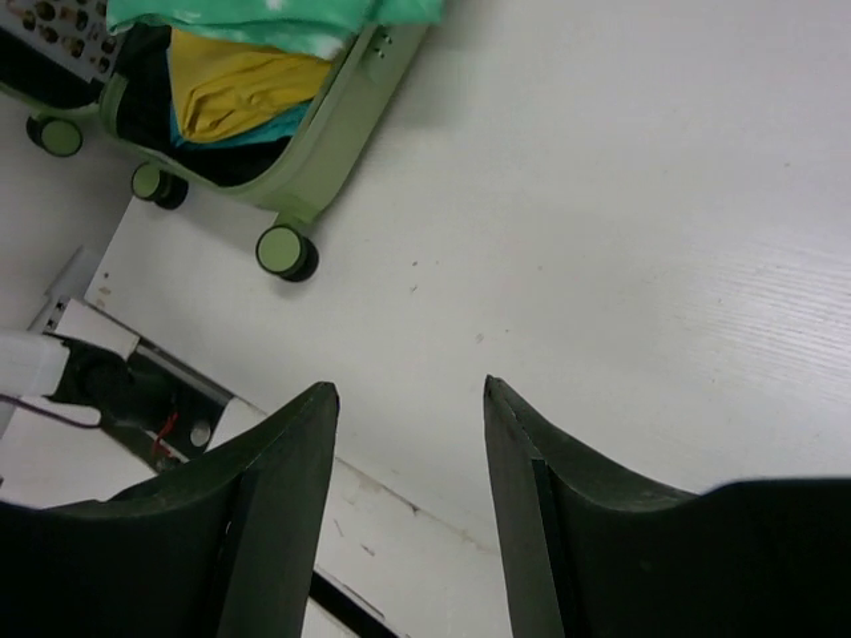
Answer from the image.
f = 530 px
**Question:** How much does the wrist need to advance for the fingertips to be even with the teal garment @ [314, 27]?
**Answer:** 42 centimeters

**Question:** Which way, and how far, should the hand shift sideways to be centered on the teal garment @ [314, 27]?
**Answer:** Left by 9 centimeters

